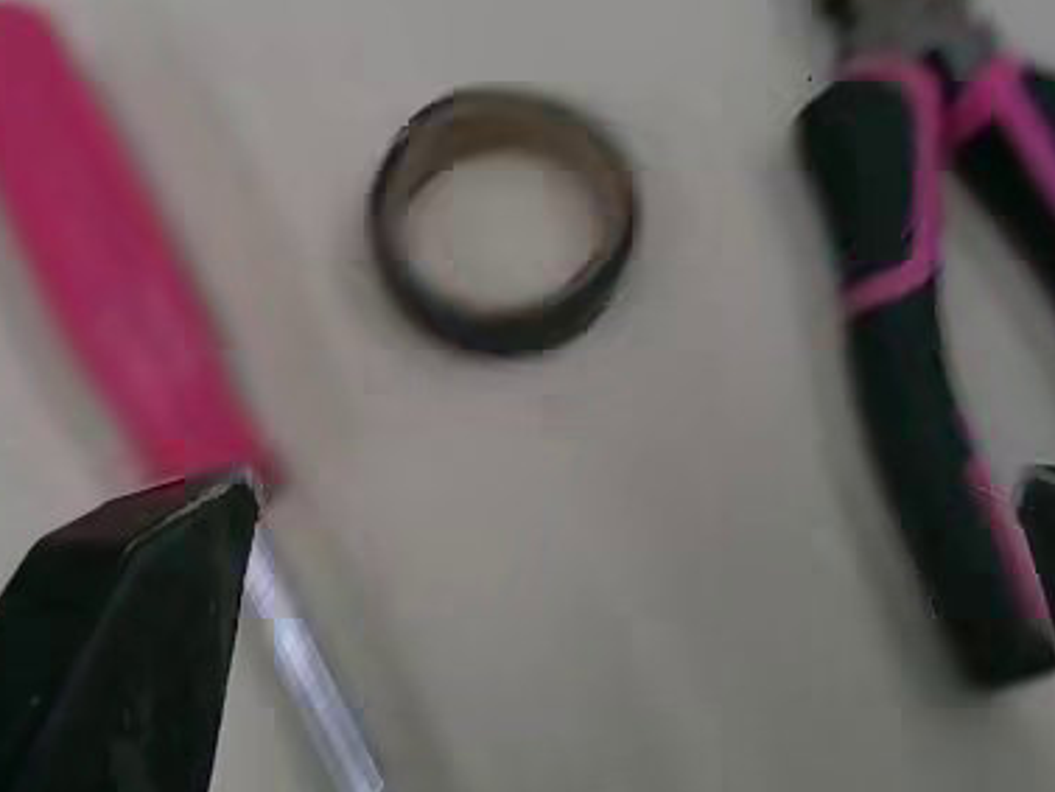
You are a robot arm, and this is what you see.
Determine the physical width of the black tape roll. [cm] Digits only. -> 3.9
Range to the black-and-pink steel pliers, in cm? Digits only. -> 17.3
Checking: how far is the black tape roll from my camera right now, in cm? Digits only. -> 17.5
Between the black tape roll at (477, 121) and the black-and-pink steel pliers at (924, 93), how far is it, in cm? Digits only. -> 7.0
